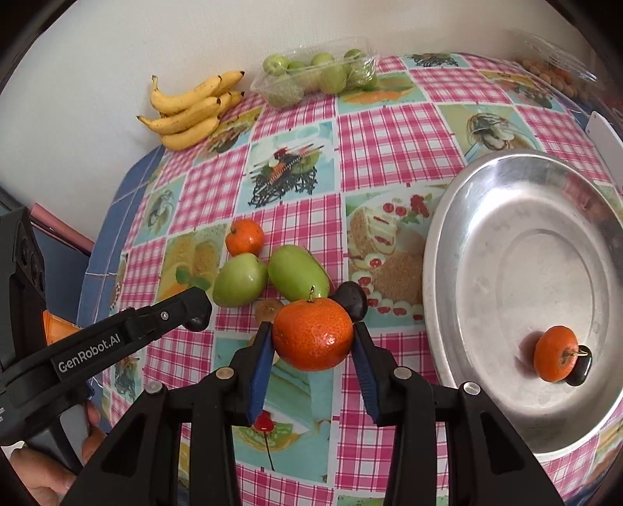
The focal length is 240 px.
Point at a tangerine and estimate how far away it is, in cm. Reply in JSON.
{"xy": [314, 335], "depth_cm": 10.3}
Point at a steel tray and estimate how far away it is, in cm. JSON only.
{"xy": [440, 273], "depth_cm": 13.1}
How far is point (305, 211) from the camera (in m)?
0.218
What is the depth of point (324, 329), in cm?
10.4
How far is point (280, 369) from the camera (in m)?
0.173
